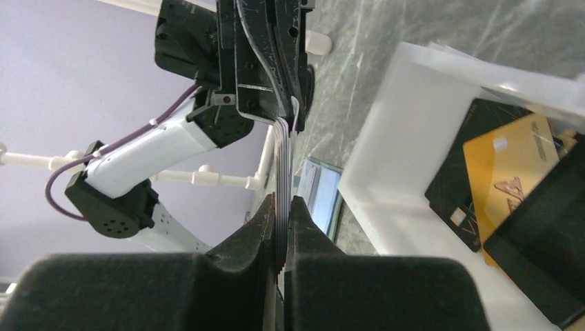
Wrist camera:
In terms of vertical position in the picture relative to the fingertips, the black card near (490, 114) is further up.
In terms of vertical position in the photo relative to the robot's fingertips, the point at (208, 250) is further down.
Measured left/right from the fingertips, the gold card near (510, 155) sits 13.9 cm right.
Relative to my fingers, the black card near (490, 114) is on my right.
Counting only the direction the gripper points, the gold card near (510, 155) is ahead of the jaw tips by 4.2 cm.
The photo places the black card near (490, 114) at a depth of 20.3 cm.
